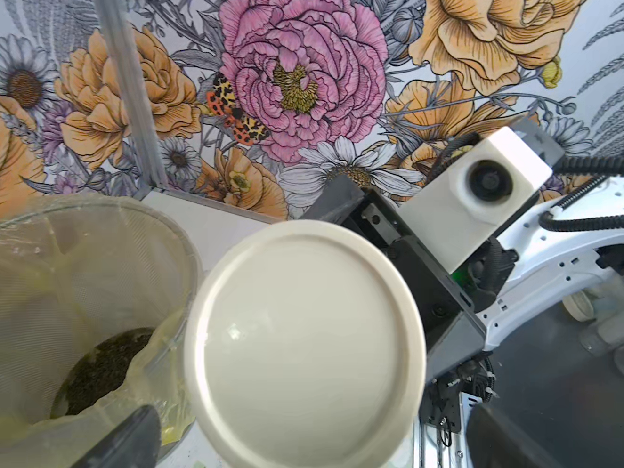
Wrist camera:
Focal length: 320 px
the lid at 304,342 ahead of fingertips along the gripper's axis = 1.5 cm
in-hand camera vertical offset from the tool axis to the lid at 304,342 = Up: 1.6 cm
